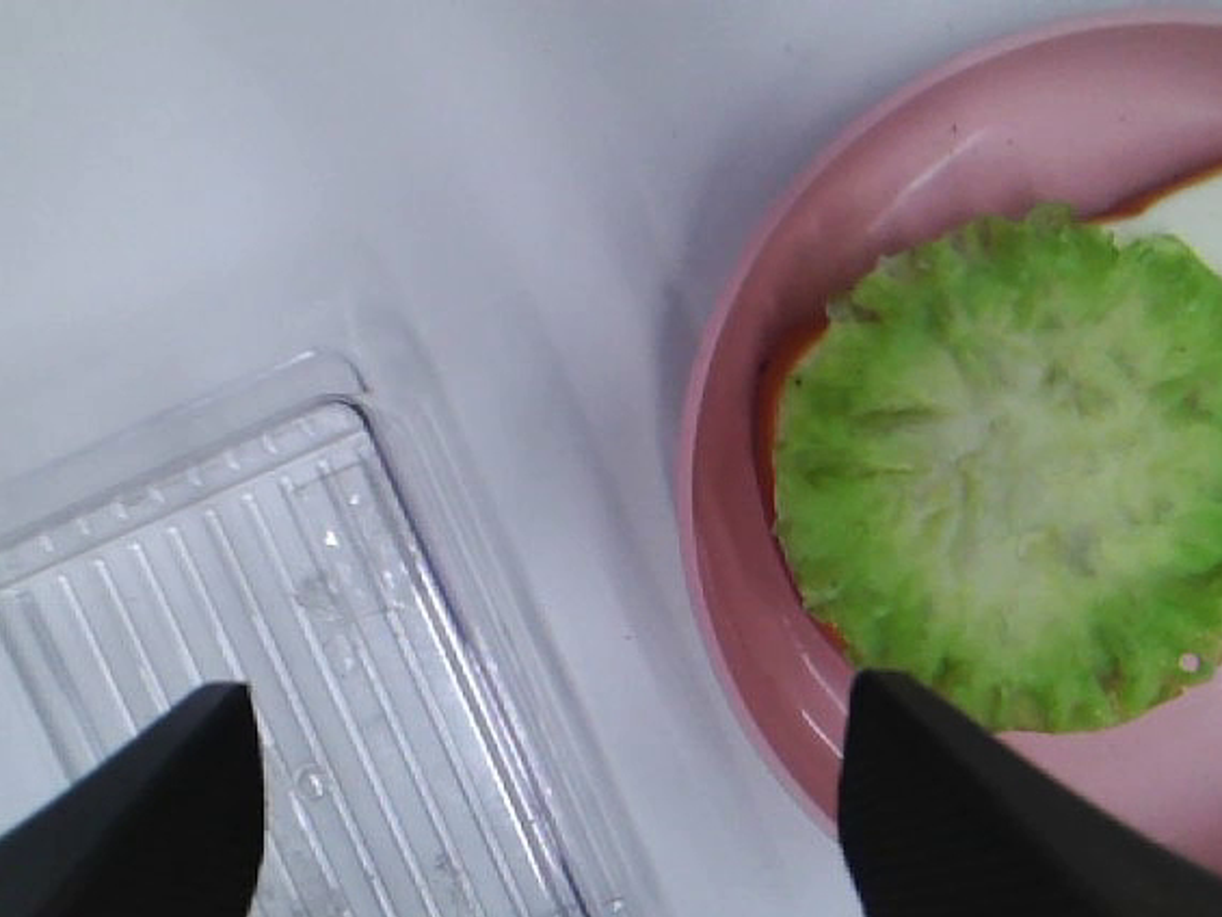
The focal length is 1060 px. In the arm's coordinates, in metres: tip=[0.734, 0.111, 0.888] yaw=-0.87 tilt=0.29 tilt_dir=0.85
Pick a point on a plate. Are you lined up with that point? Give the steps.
Plate: pixel (1086, 113)
Spot straight below the gripper: (561, 545)
Offset right in the image ≈ 0.122 m
Offset up in the image ≈ 0.107 m
Image right, in the arm's axes = (cos(yaw), sin(yaw)) = (cos(-0.87), sin(-0.87)) = (0.645, -0.764)
Image up, in the arm's axes = (-sin(yaw), cos(yaw)) = (0.764, 0.645)
Move = offset right × image right + offset up × image up = 0.122 × (0.645, -0.764) + 0.107 × (0.764, 0.645) = (0.160, -0.024) m
Goal = tip + move = (0.734, 0.111) + (0.160, -0.024) = (0.894, 0.087) m
Distance to move = √(0.160² + (-0.024)²) = 0.162 m
Lined up (within 0.02 m)? 0.162 ≥ 0.02, so no
